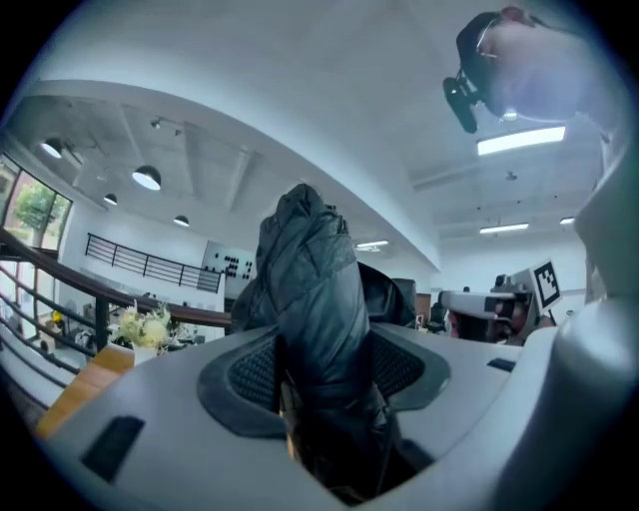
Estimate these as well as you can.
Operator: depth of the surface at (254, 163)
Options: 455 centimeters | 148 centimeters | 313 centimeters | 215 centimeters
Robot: 313 centimeters
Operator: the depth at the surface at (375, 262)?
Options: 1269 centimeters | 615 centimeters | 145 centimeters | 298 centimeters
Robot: 615 centimeters
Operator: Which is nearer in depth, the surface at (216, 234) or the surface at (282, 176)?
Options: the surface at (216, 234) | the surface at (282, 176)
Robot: the surface at (282, 176)
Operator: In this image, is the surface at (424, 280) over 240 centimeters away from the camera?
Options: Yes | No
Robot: Yes
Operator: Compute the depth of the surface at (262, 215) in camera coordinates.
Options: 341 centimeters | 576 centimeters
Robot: 576 centimeters
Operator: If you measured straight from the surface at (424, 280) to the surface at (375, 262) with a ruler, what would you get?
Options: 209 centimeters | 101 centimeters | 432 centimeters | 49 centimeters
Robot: 209 centimeters
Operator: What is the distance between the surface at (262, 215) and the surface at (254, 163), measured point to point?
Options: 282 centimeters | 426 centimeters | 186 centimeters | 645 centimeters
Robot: 282 centimeters
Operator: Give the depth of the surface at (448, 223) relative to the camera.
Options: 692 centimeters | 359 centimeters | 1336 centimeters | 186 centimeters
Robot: 359 centimeters
